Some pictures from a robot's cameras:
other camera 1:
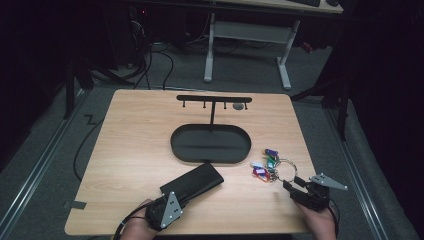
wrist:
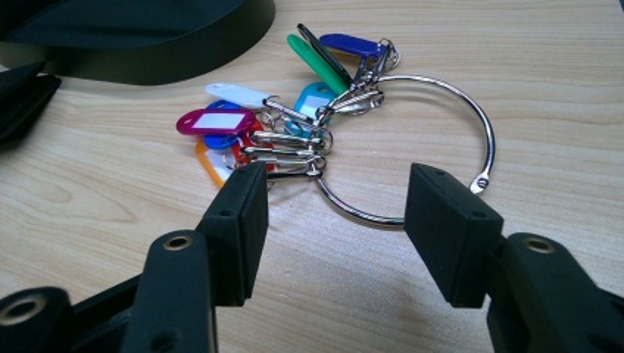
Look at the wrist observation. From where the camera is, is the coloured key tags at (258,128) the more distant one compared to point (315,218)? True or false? True
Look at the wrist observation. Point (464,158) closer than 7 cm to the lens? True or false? False
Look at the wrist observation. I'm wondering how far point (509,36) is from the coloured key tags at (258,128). Around 16.5 cm, point to point.
